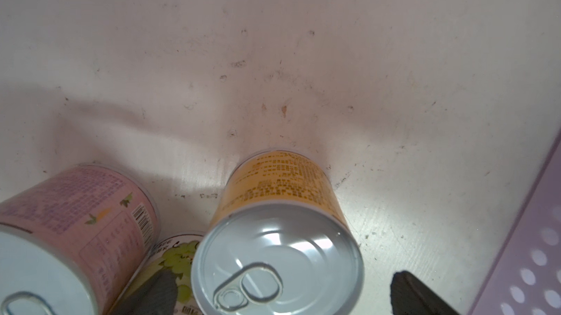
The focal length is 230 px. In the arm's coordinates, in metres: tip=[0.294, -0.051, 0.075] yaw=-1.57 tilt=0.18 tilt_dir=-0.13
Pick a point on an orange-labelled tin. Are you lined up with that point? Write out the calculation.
Orange-labelled tin: pixel (277, 268)
Where the gripper would land: (281, 272)
Error right in the image ≈ -0.002 m
Error up in the image ≈ 0.002 m
Image right, in the arm's axes = (cos(yaw), sin(yaw)) = (cos(-1.57), sin(-1.57)) = (0.001, -1.000)
Image up, in the arm's axes = (-sin(yaw), cos(yaw)) = (1.000, 0.001)
Move = error right × image right + error up × image up = -0.002 × (0.001, -1.000) + 0.002 × (1.000, 0.001) = (0.002, 0.002) m
New position = tip + move = (0.294, -0.051) + (0.002, 0.002) = (0.296, -0.049) m
Distance to move = √(0.002² + 0.002²) = 0.003 m
Lined up (within 0.02 m)? 0.003 < 0.02, so yes
